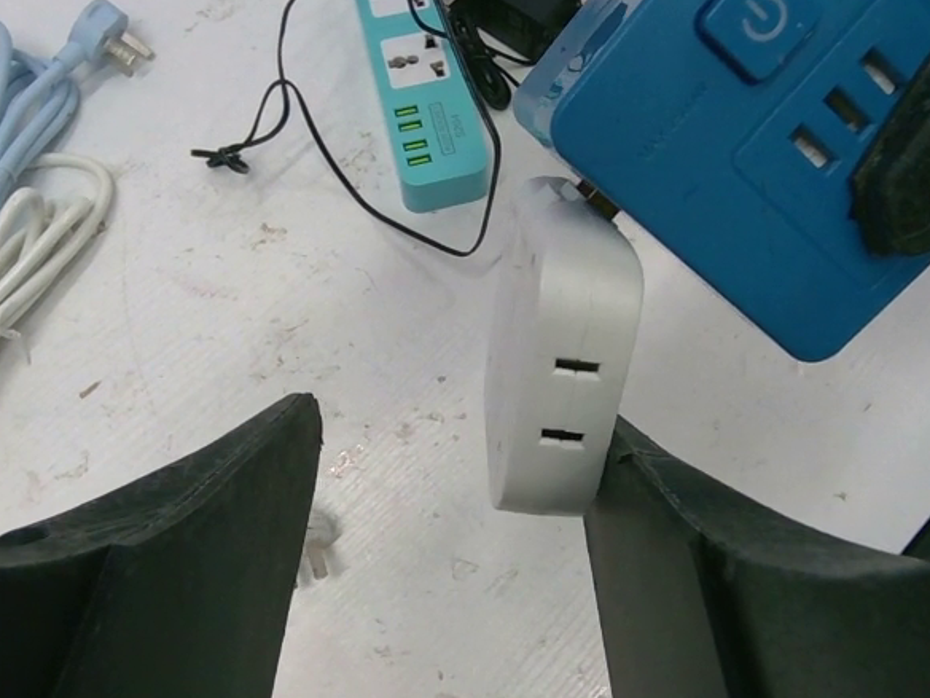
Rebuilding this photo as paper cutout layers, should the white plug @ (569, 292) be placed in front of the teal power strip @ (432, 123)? Yes.
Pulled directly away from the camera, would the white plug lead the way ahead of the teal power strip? No.
